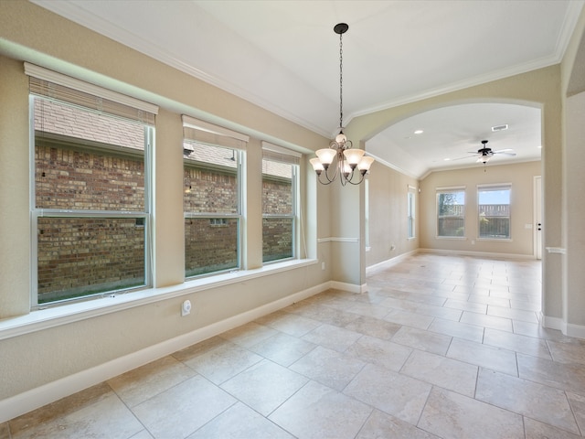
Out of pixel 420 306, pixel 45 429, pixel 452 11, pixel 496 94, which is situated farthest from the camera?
pixel 420 306

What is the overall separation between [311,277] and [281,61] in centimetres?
317

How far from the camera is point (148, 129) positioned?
2.59 m

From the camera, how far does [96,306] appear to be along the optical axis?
2072mm

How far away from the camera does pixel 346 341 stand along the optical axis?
2.75 metres

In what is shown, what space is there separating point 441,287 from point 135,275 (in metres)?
5.00

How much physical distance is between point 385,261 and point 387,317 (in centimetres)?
394

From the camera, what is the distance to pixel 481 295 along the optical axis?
14.2 feet

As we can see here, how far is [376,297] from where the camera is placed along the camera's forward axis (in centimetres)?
426

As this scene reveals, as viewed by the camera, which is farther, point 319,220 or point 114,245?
point 319,220

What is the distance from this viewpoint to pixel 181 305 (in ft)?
8.58

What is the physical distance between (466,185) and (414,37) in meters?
7.86

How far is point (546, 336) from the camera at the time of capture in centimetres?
284

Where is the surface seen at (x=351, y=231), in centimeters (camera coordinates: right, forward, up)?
(105, 455, -22)

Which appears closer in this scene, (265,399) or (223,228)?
(265,399)

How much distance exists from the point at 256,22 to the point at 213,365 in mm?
3177

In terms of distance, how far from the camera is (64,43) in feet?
6.14

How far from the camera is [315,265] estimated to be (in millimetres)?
4461

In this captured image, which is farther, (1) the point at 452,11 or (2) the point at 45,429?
(1) the point at 452,11

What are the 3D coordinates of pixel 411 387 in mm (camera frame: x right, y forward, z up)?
(930, 1999, -1308)

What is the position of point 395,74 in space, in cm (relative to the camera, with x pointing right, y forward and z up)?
(130, 323, 182)

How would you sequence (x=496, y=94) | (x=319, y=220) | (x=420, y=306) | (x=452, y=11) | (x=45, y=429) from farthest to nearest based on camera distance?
1. (x=319, y=220)
2. (x=420, y=306)
3. (x=496, y=94)
4. (x=452, y=11)
5. (x=45, y=429)

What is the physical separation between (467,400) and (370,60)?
3.35m
